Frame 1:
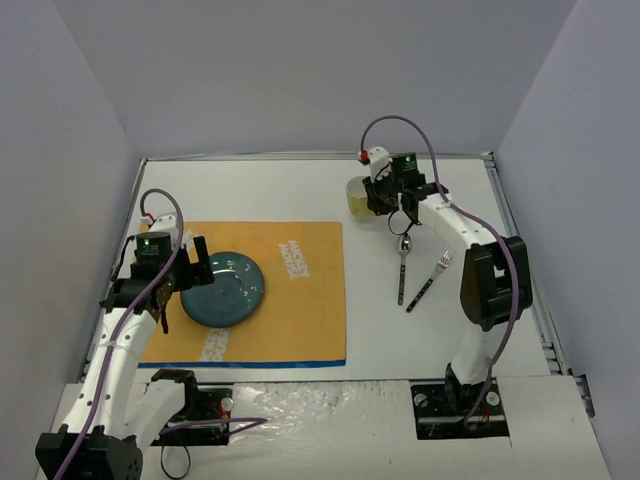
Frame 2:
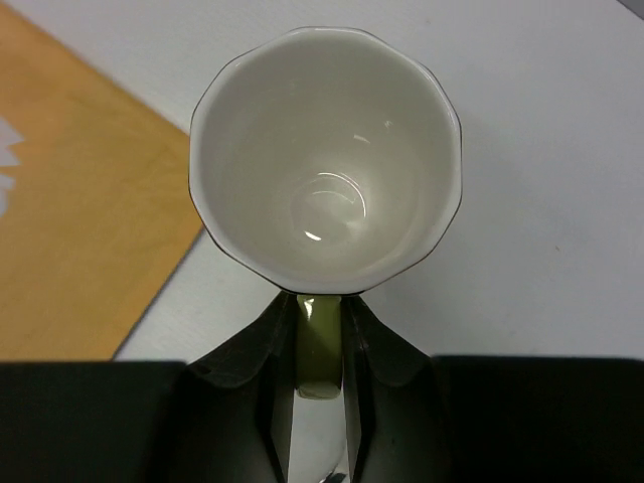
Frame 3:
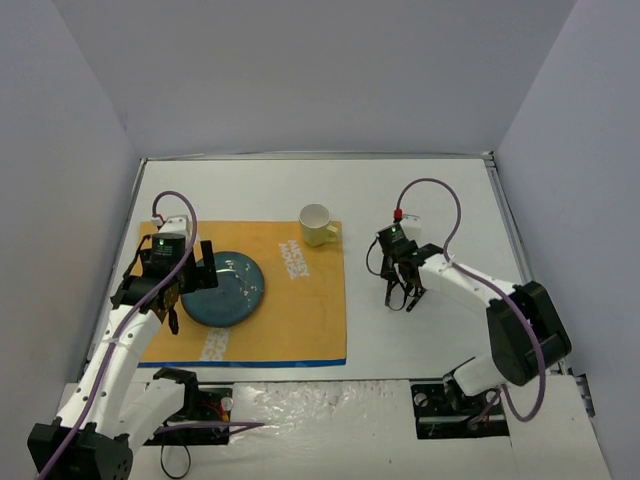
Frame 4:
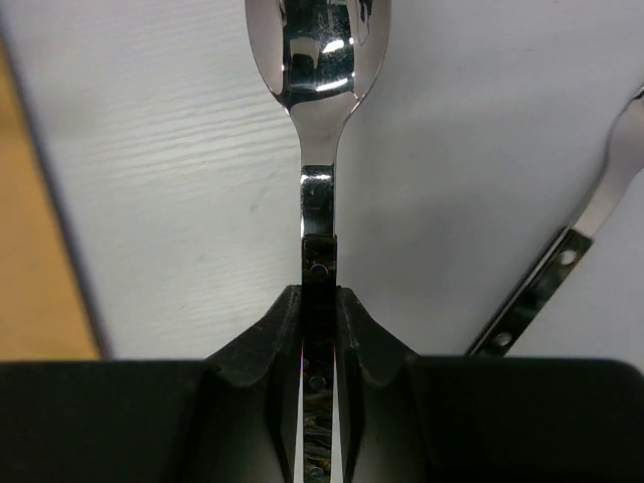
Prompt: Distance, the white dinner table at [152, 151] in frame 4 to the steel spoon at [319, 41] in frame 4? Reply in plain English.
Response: Roughly 9.5 centimeters.

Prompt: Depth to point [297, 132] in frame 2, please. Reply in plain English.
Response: Looks like 12.5 centimeters.

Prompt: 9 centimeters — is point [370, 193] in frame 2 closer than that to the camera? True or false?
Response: False

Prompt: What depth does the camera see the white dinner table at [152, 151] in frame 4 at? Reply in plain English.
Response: I'd estimate 17.2 centimeters.

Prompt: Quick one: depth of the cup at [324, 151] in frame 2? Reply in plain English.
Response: Looks like 12.8 centimeters.

